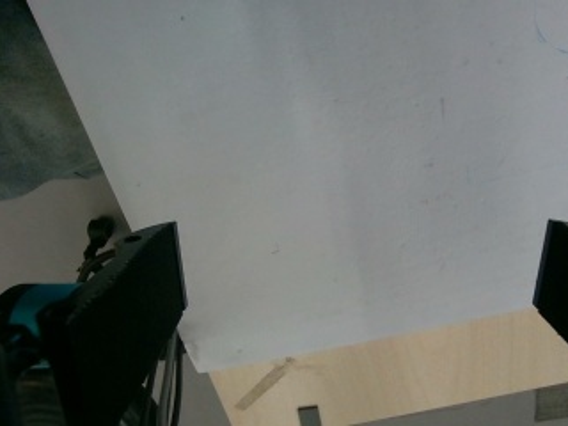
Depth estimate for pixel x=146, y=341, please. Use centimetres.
8.3
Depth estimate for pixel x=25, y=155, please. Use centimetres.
35.9
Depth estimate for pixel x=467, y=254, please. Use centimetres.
28.6
